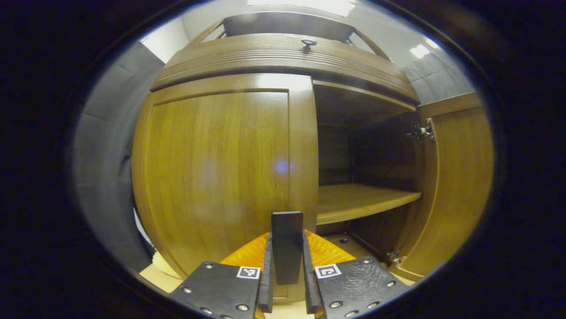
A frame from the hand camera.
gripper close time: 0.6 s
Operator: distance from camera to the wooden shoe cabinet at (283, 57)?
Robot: ~16.7 cm
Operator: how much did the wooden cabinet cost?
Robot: Can't tell, the photo doesn't show anything about its price.
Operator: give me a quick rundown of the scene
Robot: A brown wooden cabinet fills most of the fisheye view, with its left door closed and its right door swung open. The gripper's black jaws are at the bottom, by an upright black bar in front of the left door. Grey surfaces and bright ceiling lights show in the background.
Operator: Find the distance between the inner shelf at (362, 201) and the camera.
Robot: ~24.1 cm
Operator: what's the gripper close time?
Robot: 0.6 s
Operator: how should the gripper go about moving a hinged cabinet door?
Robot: Hold it firmly near the edge away from the hinges and swing it slowly along its arc, without twisting or yanking.
